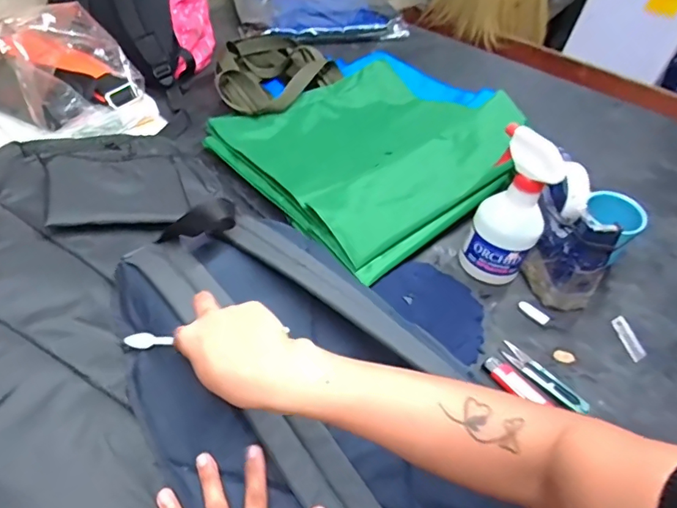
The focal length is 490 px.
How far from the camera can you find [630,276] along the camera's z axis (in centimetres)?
68.7

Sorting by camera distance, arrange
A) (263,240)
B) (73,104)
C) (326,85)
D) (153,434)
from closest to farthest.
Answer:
(153,434) < (263,240) < (73,104) < (326,85)

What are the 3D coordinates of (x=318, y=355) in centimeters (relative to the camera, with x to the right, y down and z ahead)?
(-1.5, 7.2, 34.5)

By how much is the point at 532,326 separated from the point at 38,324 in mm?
541

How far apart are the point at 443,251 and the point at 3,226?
1.763ft

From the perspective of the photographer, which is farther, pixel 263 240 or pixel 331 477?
pixel 263 240

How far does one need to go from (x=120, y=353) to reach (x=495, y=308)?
43.5cm

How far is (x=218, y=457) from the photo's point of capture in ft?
1.353

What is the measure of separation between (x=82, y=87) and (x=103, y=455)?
53.5 centimetres

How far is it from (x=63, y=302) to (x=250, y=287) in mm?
187

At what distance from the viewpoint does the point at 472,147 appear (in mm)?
728

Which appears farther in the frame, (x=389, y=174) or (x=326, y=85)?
(x=326, y=85)

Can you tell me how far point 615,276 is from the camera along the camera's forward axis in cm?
68.6

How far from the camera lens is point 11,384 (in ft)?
1.302

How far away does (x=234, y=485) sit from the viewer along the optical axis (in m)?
0.404

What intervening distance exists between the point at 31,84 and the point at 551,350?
0.718 metres

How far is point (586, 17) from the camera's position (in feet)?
5.792

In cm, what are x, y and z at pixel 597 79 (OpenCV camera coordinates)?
(87.0, -59.1, 172.6)

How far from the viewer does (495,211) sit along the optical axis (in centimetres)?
59.5

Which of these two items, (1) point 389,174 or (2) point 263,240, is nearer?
(2) point 263,240

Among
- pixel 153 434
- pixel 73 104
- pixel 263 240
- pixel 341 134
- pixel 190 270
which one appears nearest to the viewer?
pixel 153 434

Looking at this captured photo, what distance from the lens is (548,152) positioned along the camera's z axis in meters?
0.536

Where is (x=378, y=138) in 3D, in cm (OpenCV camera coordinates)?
(6.2, -18.4, 78.2)
